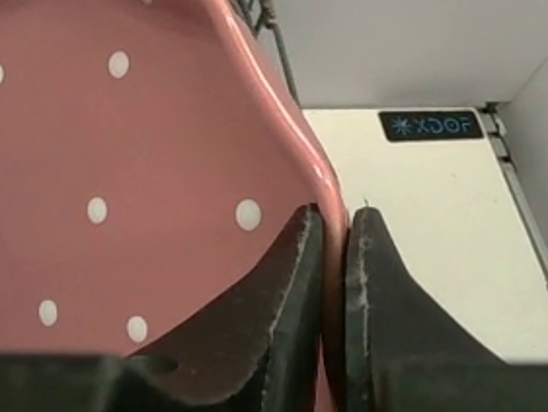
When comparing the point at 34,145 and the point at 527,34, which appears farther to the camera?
the point at 527,34

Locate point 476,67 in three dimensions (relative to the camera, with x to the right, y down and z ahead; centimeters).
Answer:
(19.1, -13.1, 69.9)

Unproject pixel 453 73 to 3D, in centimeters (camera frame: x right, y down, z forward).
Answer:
(16.9, -12.5, 70.1)

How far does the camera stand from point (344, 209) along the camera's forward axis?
0.454ft

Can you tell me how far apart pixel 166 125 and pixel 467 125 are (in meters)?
0.605

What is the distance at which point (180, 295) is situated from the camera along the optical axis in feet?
0.570

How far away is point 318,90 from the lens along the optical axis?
0.680m

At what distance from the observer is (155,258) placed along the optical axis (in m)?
0.177

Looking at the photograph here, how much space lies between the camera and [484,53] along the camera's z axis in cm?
68.1

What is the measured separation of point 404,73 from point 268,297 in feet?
2.009

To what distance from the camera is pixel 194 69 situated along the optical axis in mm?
169

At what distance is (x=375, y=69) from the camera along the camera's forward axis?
0.668m

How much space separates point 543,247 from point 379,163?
7.12 inches

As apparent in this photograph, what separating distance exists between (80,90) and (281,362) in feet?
0.424

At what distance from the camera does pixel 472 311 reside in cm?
63.4

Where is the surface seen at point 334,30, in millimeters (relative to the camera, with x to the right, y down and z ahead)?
(49, -142, 608)

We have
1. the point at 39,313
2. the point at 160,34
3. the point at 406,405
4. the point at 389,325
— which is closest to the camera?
the point at 406,405

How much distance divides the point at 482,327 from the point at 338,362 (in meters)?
0.582

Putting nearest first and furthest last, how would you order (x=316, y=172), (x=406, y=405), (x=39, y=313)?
1. (x=406, y=405)
2. (x=316, y=172)
3. (x=39, y=313)

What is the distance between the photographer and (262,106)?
154 mm

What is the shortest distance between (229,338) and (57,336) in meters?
0.121

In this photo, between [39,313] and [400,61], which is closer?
[39,313]

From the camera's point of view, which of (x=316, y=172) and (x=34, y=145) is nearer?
(x=316, y=172)
